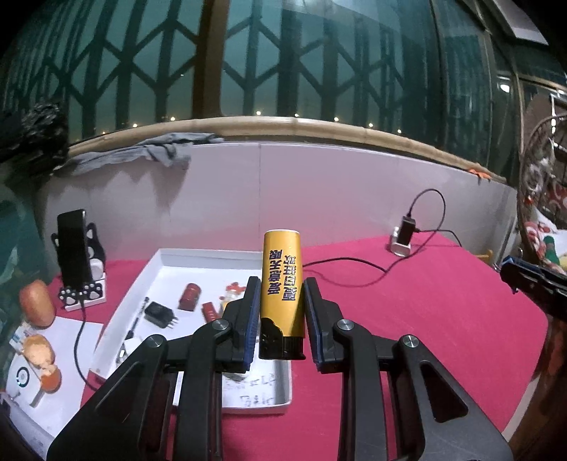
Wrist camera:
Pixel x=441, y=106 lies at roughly 0.606 m from the camera.
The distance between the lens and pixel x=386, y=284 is 0.413 m.
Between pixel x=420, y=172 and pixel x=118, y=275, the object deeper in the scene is pixel x=420, y=172.
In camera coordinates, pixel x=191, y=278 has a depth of 0.400 m.
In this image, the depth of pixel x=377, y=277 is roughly 0.437 m.
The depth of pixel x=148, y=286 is 0.350 m.
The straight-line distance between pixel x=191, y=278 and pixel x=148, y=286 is 0.090 m.
